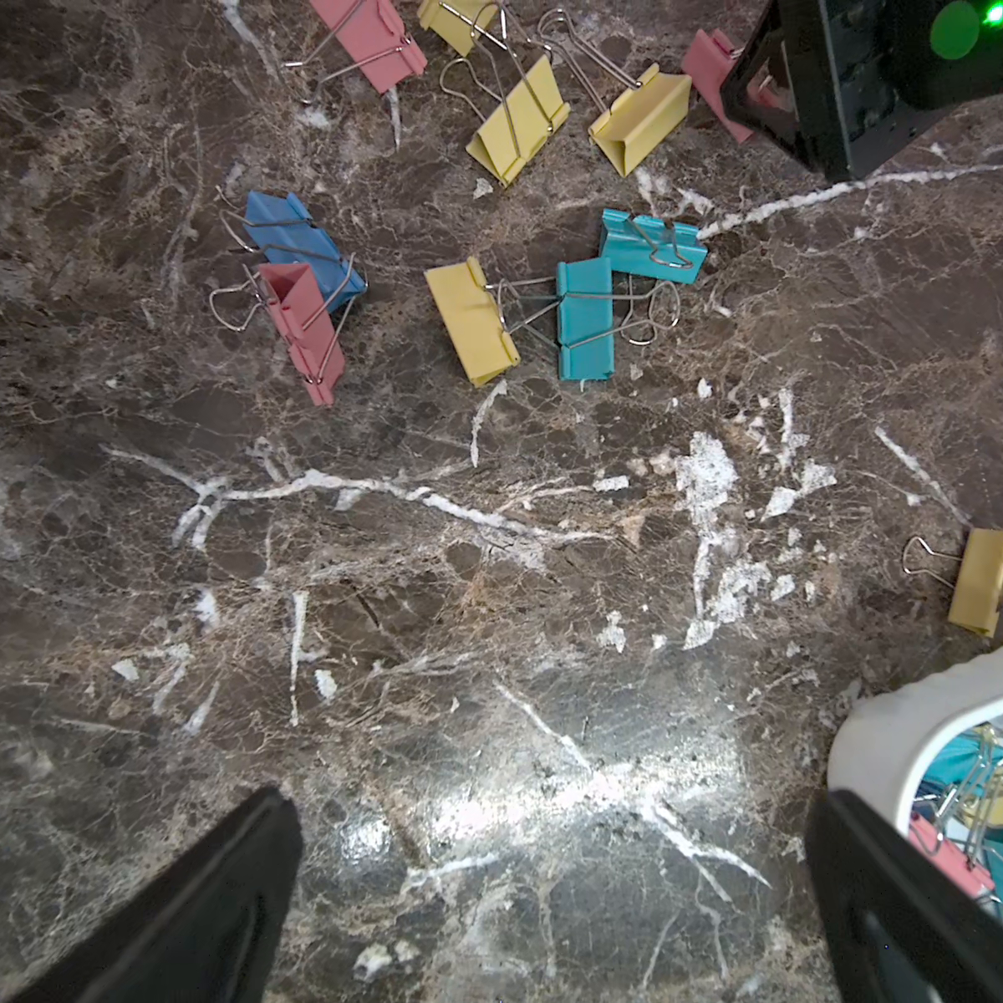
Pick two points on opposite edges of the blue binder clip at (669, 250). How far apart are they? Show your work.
Real span ≈ 5.2 cm
Edge pixels: (603, 238), (706, 257)
Span in pixels = sqrt((706 - 603)^2 + (257 - 238)^2) = 105 px
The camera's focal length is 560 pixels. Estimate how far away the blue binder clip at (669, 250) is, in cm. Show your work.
Depth = focal length * real span / span in pixels = 560 * 5.2 / 105 = 27.7 cm
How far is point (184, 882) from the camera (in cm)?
6.8
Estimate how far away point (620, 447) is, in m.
0.283
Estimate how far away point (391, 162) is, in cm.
27.2
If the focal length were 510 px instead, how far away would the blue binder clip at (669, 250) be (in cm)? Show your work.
Depth = focal length * real span / span in pixels = 510 * 5.2 / 105 = 25.3 cm
